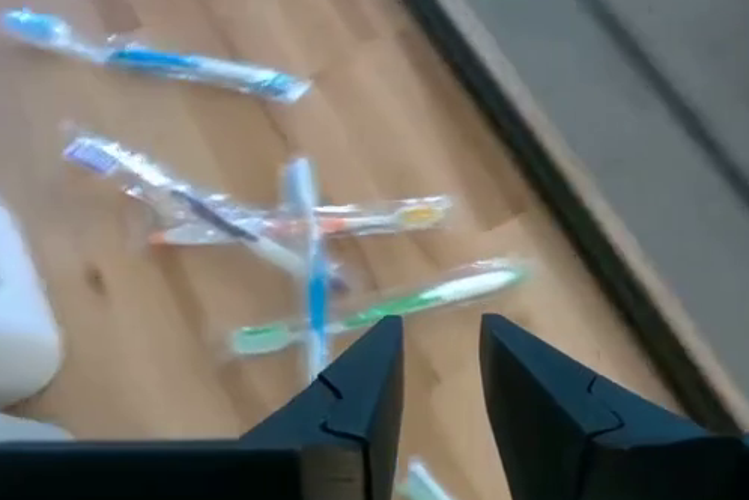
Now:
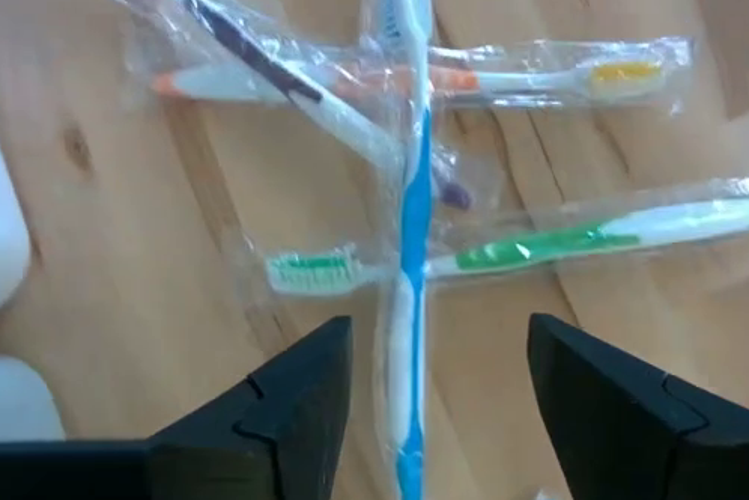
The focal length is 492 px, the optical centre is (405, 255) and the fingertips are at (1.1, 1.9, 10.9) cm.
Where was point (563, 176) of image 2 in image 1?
[397, 269]
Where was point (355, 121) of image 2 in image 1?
[279, 250]
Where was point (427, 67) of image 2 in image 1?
[316, 218]
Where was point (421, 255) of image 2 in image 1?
[323, 322]
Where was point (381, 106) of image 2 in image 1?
[291, 241]
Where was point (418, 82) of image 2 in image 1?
[311, 226]
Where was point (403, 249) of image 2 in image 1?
[313, 319]
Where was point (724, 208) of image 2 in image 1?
[485, 277]
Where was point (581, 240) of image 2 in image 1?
[412, 302]
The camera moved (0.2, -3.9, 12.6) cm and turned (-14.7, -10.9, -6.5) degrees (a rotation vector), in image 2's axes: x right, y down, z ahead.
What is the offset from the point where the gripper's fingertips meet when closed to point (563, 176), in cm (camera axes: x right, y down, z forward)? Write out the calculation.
Match in image 1: (397, 269)
Lens distortion: small
Without the rotation = (397, 269) rotated by (14.7, 10.9, 6.5) degrees = (499, 144)
Parallax in x = 499 - 563 = -64 px
Pixels from centre = 499 - 405 = 94 px
Depth = (focal length * move right - pixels from centre * move ahead) / parallax = (492 * 0.2 - 94 * 12.6) / (-64) = (98.4 - 1184.4) / (-64) = -1086 / (-64) = 17.0 cm
Right of the camera = (x - centre x) * depth / focal length = (563 - 405) * 17.0 / 492 = 5.5 cm
Down from the camera = (y - centre y) * depth / focal length = (176 - 255) * 17.0 / 492 = -2.7 cm
From the fingertips = (right, down, depth) - fingertips = (5.5, -2.7, 17.0) - (1.1, 1.9, 10.9) = (4.4, -4.6, 6.1) cm
Is that point where the fingertips would close? no
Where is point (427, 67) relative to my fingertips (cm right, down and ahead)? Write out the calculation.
Match in image 1: (316, 218)
Lens distortion: small, but there's too little parallax to triangulate reliably
Estimated depth ~ 16.5 cm
Right of the camera = (x - centre x) * depth / focal length = (427 - 405) * 16.5 / 492 = 0.7 cm
Down from the camera = (y - centre y) * depth / focal length = (67 - 255) * 16.5 / 492 = -6.3 cm
From the fingertips = (right, down, depth) - fingertips = (0.7, -6.3, 16.5) - (1.1, 1.9, 10.9) = (-0.4, -8.2, 5.6) cm
Is that point where the fingertips would close? no
